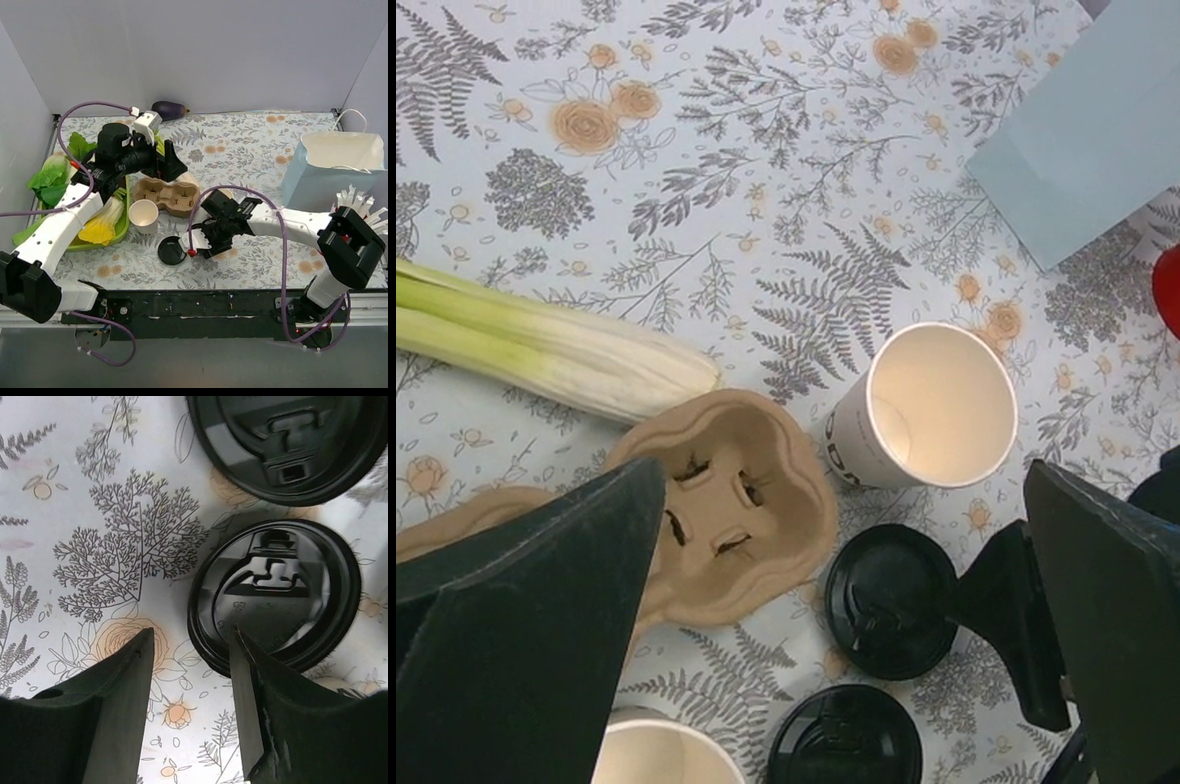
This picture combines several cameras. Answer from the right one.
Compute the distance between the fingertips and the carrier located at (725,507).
about 21.9 centimetres

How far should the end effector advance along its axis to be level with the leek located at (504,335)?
about 15.6 centimetres

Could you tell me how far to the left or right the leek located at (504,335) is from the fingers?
left by 18.1 centimetres

